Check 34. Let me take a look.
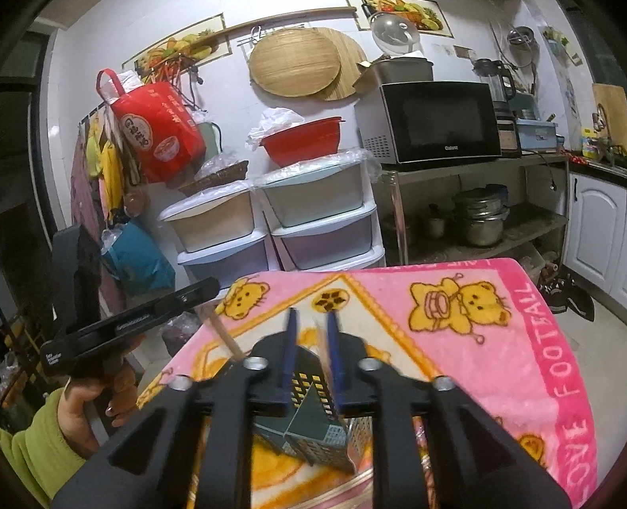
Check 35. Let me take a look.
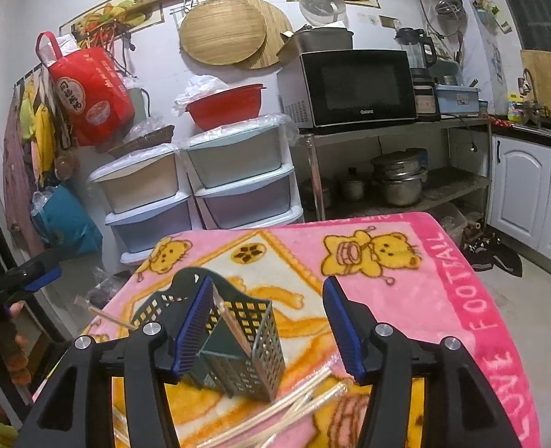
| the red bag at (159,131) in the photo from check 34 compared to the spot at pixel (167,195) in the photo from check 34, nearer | red bag at (159,131) in the photo from check 34 |
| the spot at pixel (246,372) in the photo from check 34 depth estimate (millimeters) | 72 |
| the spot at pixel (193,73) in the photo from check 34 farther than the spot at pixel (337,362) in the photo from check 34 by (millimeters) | 696 |
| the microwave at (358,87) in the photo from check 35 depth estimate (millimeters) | 698 |
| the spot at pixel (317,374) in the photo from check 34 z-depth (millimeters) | 233 |
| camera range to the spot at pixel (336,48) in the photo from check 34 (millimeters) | 780 |
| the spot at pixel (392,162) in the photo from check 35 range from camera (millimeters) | 910 |
